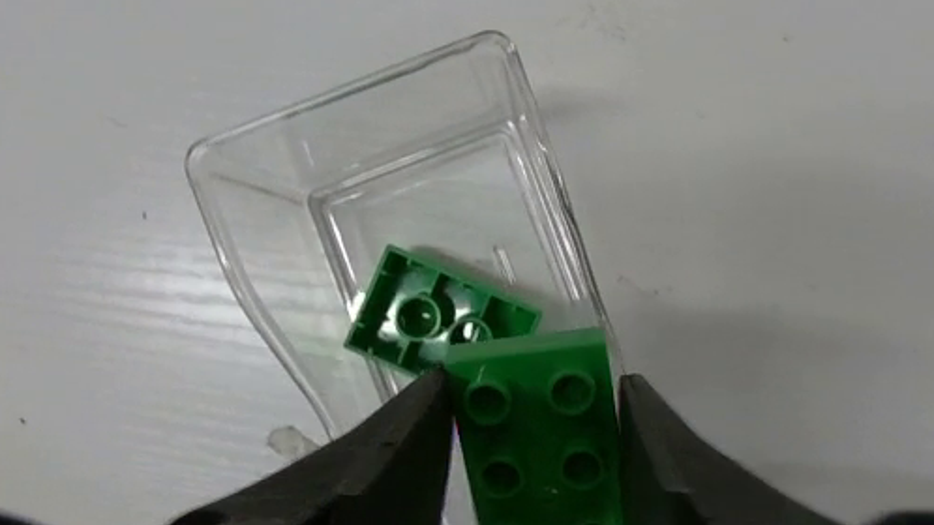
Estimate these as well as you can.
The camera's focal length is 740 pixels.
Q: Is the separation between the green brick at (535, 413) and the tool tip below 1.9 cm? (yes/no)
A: Yes.
